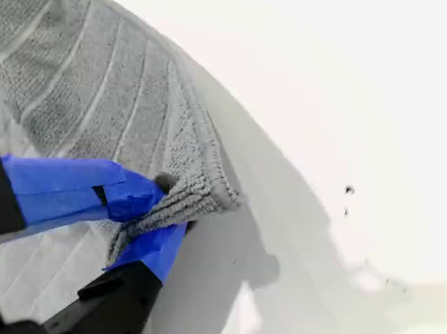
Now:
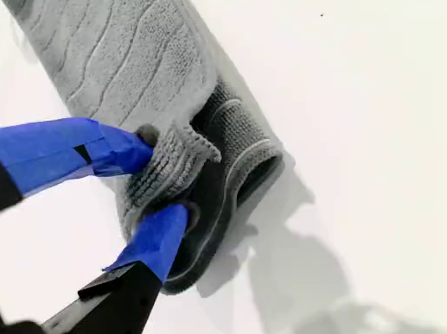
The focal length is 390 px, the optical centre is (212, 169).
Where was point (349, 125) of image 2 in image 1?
[257, 318]
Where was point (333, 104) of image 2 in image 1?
[240, 303]
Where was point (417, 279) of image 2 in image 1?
out of view
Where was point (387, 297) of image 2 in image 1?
out of view
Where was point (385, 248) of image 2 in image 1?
out of view
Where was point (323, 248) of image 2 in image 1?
out of view
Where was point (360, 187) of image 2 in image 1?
out of view
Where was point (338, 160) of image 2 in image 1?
out of view
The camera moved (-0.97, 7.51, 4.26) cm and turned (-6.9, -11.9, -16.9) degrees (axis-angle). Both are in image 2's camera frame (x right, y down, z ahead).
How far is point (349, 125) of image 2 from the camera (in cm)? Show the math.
Same point in image 1: (257, 318)
Lens distortion: small
With the camera's turn undone = (257, 318) rotated by (6.9, 11.9, 16.9) degrees = (298, 289)
Parallax in y = 289 − 125 = 164 px
Pixels from centre = 289 − 169 = 120 px
Depth = (focal length × move down − pixels from centre × move ahead) ÷ parallax = (390 × 7.51 − 120 × 4.26) ÷ 164 = (2928.9 − 511.2) ÷ 164 = 2417.7 ÷ 164 = 14.7 cm
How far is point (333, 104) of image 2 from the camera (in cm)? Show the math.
Same point in image 1: (240, 303)
Lens distortion: small
With the camera's turn undone = (240, 303) rotated by (6.9, 11.9, 16.9) degrees = (287, 270)
Parallax in y = 270 − 104 = 166 px
Pixels from centre = 270 − 169 = 101 px
Depth = (focal length × move down − pixels from centre × move ahead) ÷ parallax = (390 × 7.51 − 101 × 4.26) ÷ 166 = (2928.9 − 430.26) ÷ 166 = 2498.64 ÷ 166 = 15.1 cm
